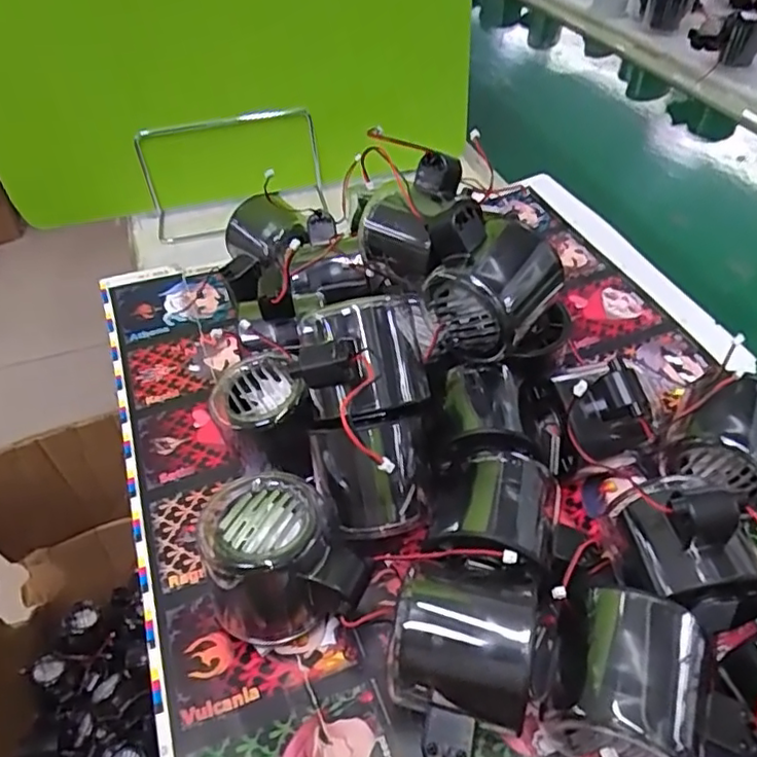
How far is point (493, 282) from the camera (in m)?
0.300
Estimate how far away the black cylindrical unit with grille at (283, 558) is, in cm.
28.0
